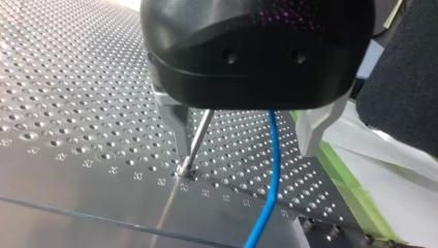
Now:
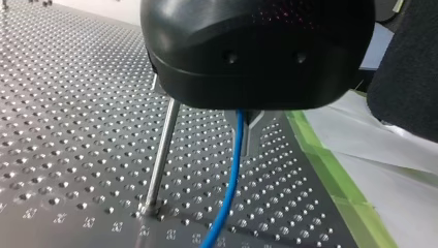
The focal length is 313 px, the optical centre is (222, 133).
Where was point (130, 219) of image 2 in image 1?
[171, 177]
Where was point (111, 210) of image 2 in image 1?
[154, 168]
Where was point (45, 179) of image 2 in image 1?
[95, 138]
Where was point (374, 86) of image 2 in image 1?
[364, 93]
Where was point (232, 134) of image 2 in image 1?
[245, 121]
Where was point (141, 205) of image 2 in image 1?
[179, 166]
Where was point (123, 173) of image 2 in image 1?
[158, 140]
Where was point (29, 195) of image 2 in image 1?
[84, 149]
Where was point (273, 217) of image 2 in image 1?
[286, 190]
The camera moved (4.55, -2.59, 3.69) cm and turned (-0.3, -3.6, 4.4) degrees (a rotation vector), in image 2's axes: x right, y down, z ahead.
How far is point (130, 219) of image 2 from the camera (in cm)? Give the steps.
Same point in image 1: (171, 177)
Lens distortion: small
Without the rotation = (171, 177) rotated by (0.3, 3.6, -4.4) degrees = (194, 178)
Disparity in x = 194 - 130 = 64 px
Pixels from centre = 194 - 222 = -28 px
Depth = (focal length · move right - pixels from centre · move ahead) / disparity = (313 · 4.55 - (-28) · 3.69) / 64 = (1424.15 - (-103.32)) / 64 = 1527.47 / 64 = 23.9 cm
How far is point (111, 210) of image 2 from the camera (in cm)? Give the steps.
Same point in image 1: (154, 168)
Lens distortion: small
Without the rotation = (154, 168) rotated by (0.3, 3.6, -4.4) degrees = (177, 170)
Disparity in x = 177 - 111 = 66 px
Pixels from centre = 177 - 222 = -45 px
Depth = (focal length · move right - pixels from centre · move ahead) / disparity = (313 · 4.55 - (-45) · 3.69) / 66 = (1424.15 - (-166.05)) / 66 = 1590.2 / 66 = 24.1 cm
